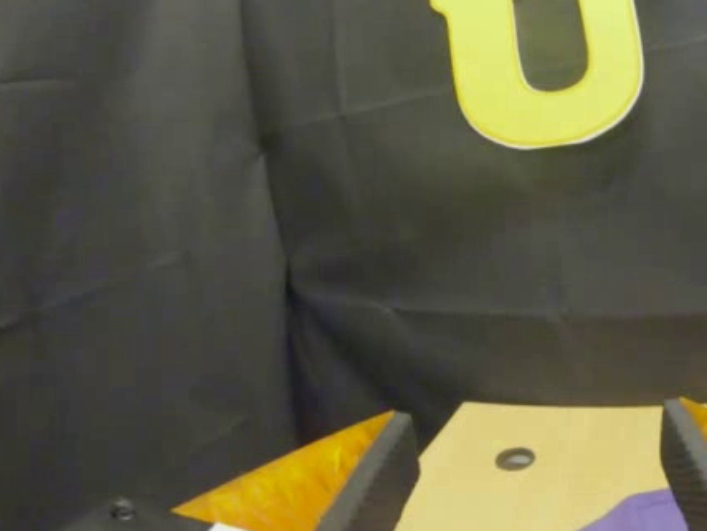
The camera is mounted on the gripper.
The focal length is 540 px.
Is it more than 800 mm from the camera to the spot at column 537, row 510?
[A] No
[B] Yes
A
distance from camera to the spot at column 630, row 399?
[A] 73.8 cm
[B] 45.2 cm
A
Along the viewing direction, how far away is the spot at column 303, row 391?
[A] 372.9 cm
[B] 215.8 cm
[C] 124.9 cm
C
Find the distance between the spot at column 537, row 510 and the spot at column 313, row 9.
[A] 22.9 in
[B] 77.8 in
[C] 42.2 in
C
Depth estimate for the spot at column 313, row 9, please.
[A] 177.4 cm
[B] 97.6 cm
B
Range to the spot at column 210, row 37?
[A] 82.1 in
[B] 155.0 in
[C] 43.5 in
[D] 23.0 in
C
